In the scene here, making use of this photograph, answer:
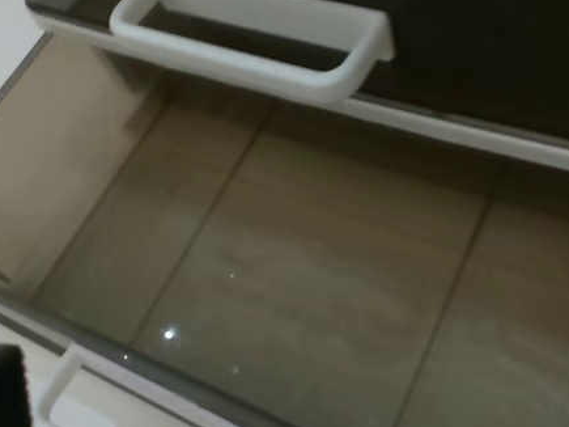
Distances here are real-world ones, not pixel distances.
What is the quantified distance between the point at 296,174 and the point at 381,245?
2.44 inches

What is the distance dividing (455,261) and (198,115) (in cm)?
16.9

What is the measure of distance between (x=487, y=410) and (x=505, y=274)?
0.200 feet

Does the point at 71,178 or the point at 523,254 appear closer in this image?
the point at 523,254

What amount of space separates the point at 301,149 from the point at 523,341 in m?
0.148

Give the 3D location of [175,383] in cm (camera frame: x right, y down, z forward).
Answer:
(-4.0, 6.2, 29.9)

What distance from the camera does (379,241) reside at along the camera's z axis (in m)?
0.378

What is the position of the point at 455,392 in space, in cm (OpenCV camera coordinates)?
(7.1, 7.4, 33.6)

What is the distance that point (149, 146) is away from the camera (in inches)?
17.39

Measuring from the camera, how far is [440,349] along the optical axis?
13.64 inches

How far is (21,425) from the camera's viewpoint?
10.3cm

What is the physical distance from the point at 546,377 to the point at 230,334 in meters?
0.138

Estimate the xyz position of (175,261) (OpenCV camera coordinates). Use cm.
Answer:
(-5.4, 2.4, 39.9)

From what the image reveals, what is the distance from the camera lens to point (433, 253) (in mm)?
368

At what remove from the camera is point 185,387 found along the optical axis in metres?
0.298

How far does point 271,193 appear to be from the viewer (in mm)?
407

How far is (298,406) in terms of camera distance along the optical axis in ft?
1.139

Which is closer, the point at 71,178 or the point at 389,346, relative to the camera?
the point at 389,346

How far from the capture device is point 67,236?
0.424 metres

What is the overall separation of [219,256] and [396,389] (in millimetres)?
110
